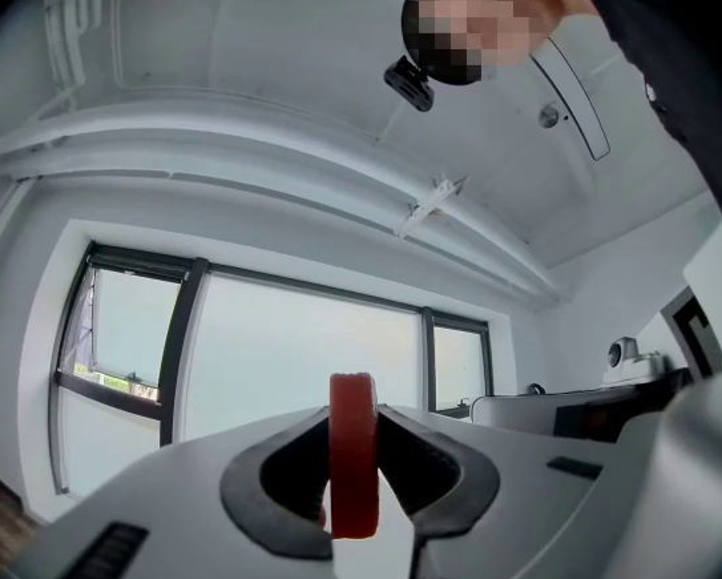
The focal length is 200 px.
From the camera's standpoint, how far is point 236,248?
0.912 m

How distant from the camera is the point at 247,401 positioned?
3.037ft

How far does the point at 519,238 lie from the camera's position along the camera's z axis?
2427 millimetres

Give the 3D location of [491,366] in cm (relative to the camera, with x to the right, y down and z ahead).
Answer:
(129.2, 73.9, 169.6)

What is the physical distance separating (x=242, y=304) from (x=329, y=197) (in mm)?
791

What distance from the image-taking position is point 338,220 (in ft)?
3.598

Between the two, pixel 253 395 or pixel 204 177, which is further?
pixel 253 395

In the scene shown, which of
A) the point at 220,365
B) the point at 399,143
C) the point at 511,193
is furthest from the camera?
the point at 511,193

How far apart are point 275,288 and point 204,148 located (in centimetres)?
84.9

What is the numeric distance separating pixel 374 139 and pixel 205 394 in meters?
2.270

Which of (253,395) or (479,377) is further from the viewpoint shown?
(479,377)

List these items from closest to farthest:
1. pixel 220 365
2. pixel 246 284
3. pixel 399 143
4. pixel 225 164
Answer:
pixel 225 164, pixel 220 365, pixel 246 284, pixel 399 143

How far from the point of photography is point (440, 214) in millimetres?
1078

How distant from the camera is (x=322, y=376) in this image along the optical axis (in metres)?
1.154

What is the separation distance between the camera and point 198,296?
0.955 meters

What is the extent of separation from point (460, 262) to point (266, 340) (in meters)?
1.400

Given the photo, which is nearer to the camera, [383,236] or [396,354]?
[383,236]

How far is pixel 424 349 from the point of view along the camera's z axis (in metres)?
1.466

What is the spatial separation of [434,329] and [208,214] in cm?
168.1

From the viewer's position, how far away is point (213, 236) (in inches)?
32.93

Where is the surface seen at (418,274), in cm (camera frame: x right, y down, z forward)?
(38.0, -10.0, 131.2)

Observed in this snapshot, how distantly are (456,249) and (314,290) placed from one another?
939 mm

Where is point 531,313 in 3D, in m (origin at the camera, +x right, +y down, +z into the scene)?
(2.057, 0.251, 2.004)
